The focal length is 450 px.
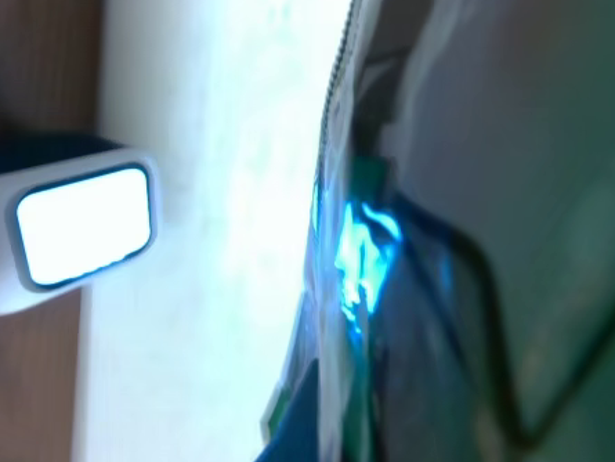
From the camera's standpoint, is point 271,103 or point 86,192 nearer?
point 86,192

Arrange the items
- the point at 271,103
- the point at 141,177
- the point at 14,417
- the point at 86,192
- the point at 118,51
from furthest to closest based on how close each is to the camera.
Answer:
the point at 14,417
the point at 118,51
the point at 271,103
the point at 141,177
the point at 86,192

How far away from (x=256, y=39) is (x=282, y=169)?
0.306 feet

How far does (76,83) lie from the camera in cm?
33.9

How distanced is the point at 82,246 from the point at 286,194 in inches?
5.53

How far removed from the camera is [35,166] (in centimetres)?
25.5

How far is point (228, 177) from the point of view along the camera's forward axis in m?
0.353

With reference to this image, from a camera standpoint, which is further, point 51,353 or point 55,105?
point 51,353

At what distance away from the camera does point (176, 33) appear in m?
0.335

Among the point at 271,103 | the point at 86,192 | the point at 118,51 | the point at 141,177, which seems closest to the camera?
the point at 86,192

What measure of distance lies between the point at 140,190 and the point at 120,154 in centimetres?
2.8

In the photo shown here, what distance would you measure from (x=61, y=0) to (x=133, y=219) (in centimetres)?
15.2

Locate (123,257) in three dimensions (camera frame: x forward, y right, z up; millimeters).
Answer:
(315, -124, -18)

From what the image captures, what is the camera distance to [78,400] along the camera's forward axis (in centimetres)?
45.9

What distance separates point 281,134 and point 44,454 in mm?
375

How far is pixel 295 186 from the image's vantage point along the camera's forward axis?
0.339m

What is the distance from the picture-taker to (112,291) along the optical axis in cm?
41.7

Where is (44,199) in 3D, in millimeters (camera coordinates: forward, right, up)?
(258, -144, 17)

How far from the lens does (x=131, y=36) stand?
1.134 feet

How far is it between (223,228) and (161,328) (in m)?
0.118

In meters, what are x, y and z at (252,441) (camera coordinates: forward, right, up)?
(0.416, -0.050, -0.193)

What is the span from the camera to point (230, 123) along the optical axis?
34.1 centimetres

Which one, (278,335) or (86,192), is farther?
(278,335)
